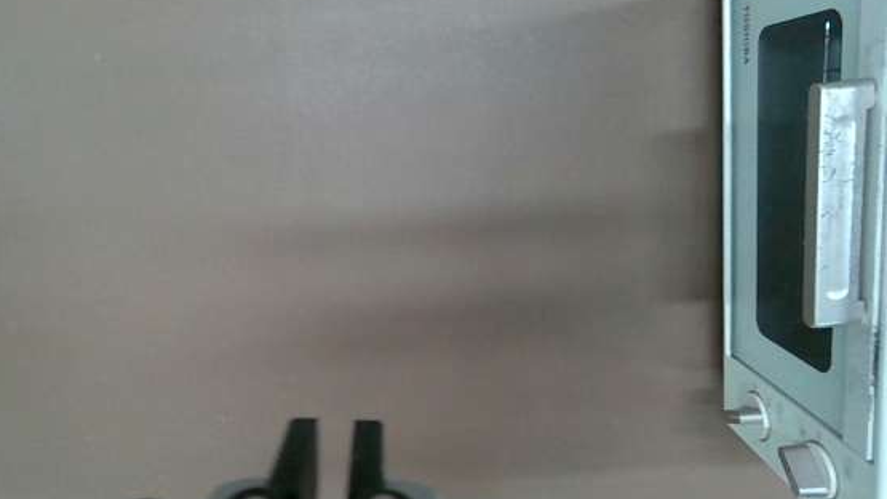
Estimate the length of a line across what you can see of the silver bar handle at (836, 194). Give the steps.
Real size: about 13.1 cm
Edges: (831, 324), (842, 81)
Size in the image = sqrt((842 - 831)^2 + (324 - 81)^2) = 243 px
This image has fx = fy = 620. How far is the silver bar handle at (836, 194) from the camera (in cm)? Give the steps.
Depth = focal length * real size / size in the image = 620 * 13.1 / 243 = 33.4 cm
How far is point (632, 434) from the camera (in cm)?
56.1
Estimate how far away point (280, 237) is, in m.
0.54
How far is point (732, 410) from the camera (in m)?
0.49
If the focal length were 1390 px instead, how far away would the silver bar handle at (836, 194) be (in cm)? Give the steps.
Depth = focal length * real size / size in the image = 1390 * 13.1 / 243 = 74.9 cm
